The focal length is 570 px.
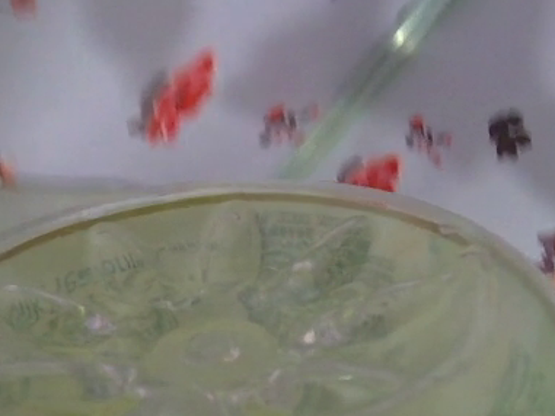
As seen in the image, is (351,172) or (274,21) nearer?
(274,21)

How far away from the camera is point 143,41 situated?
0.53m

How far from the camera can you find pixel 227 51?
61.5 cm

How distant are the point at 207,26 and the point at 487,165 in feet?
1.27

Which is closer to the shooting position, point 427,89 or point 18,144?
point 18,144

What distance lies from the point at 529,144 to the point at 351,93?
24.0cm

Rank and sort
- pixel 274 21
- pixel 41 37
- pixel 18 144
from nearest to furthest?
pixel 41 37 < pixel 18 144 < pixel 274 21

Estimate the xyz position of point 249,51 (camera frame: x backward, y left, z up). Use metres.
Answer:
(-0.637, 0.031, 0.168)

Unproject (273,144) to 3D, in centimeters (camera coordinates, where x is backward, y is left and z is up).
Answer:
(-81.2, 0.7, 8.7)

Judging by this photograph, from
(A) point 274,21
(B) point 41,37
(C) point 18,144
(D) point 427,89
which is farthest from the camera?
(D) point 427,89

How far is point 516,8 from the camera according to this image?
2.381 ft

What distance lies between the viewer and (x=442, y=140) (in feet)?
2.52

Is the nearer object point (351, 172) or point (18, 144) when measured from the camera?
point (18, 144)

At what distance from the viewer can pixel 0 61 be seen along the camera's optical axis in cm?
44.9

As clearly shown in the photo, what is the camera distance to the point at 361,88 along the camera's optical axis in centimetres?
81.9

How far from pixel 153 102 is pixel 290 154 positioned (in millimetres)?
304

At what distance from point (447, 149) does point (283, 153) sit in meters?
0.23

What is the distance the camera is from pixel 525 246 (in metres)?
0.71

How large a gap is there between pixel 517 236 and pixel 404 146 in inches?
7.33

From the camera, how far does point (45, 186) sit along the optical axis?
22.26 inches

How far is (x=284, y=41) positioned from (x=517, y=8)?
0.29 meters

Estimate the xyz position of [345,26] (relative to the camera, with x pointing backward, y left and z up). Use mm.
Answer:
(-721, -81, 217)

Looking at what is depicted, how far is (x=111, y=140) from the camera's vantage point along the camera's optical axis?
1.951 feet
